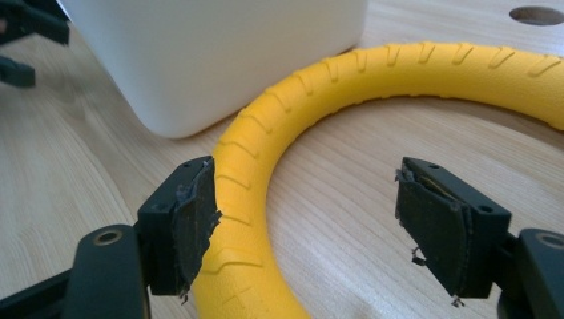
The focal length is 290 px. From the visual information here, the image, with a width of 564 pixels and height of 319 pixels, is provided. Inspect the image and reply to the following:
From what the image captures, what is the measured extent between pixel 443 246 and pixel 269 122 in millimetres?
133

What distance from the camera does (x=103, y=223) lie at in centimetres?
19.7

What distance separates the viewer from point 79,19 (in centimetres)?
16.5

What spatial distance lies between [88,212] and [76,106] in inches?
5.90

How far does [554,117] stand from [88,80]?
1.420 ft

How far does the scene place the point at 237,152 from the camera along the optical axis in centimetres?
16.9

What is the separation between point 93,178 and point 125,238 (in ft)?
0.651

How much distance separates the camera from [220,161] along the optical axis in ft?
0.542

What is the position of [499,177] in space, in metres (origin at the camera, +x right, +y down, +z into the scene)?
(0.140, 0.012, 0.184)

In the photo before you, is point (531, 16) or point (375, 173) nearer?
point (375, 173)

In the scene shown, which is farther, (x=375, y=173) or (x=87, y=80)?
(x=87, y=80)

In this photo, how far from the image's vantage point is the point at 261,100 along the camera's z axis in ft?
0.658

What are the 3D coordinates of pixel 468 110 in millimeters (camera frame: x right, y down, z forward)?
(148, -38, 226)

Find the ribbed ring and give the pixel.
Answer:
(346, 80)

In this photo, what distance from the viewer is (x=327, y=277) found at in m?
0.157

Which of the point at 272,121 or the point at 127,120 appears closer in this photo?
the point at 272,121

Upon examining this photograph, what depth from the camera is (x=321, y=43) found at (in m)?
0.265

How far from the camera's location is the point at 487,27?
12.06 inches
